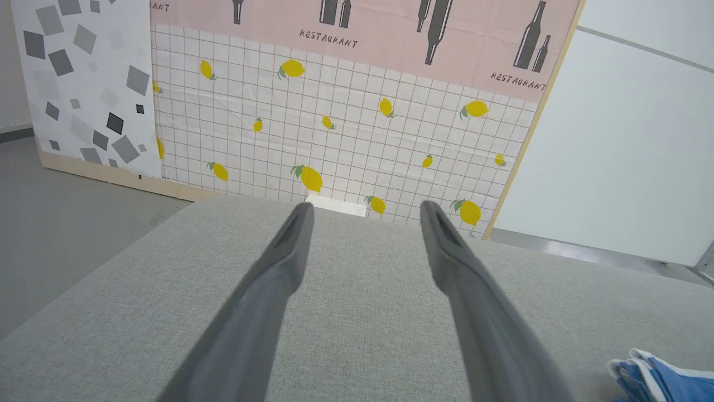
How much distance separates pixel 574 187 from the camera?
1088 mm

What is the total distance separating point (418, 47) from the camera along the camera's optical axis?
0.79 meters

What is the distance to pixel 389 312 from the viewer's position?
28.1cm

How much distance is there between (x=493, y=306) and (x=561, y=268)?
0.50 m

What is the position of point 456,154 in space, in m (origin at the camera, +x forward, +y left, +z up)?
(0.895, -0.333, 0.118)

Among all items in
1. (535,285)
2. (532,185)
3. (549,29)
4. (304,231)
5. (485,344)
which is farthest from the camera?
(532,185)

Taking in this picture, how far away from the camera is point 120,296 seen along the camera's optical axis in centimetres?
25.7

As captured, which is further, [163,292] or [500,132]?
[500,132]

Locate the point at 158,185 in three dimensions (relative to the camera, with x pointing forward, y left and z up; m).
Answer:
(1.032, 0.757, 0.017)

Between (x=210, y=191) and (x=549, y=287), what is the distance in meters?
1.04

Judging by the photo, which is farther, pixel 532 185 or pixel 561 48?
pixel 532 185

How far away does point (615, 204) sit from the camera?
1.10m

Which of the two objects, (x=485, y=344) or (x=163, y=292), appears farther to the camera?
(x=163, y=292)

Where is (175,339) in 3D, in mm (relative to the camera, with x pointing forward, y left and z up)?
(223, 151, -126)

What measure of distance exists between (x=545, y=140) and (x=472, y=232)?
18.11 inches

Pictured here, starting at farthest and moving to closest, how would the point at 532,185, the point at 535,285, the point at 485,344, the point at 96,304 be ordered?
the point at 532,185
the point at 535,285
the point at 96,304
the point at 485,344

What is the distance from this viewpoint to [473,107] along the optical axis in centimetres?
83.9

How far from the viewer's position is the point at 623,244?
3.837 feet

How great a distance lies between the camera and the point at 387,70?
32.17 inches

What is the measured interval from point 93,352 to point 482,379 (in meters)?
0.29

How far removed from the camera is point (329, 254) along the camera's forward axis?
35.4 centimetres

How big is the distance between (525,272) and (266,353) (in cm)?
44.0

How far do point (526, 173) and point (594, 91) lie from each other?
1.202 feet
